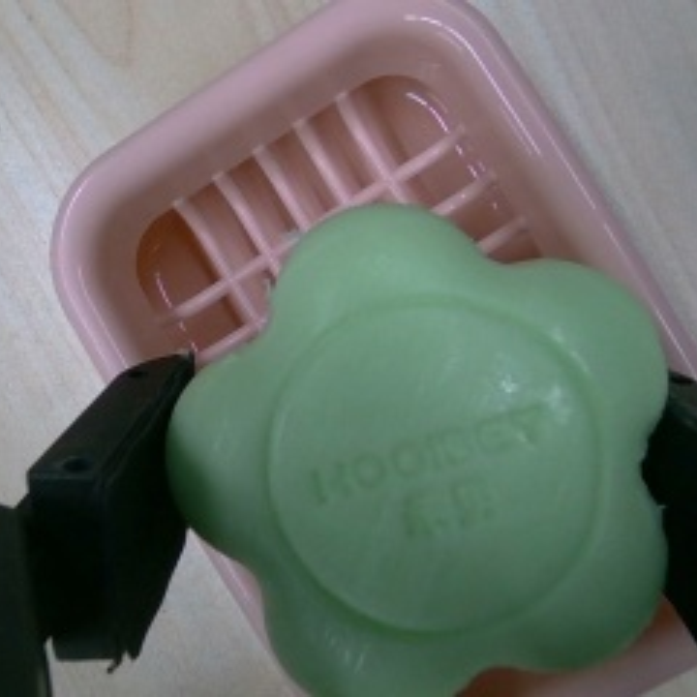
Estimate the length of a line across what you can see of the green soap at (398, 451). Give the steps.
Physical size ≈ 5.6 cm
Edges: (169, 451), (643, 451)
Size in the image = 643 - 169 = 474 px
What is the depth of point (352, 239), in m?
0.072
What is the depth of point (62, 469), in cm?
6.7
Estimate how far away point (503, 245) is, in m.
0.112
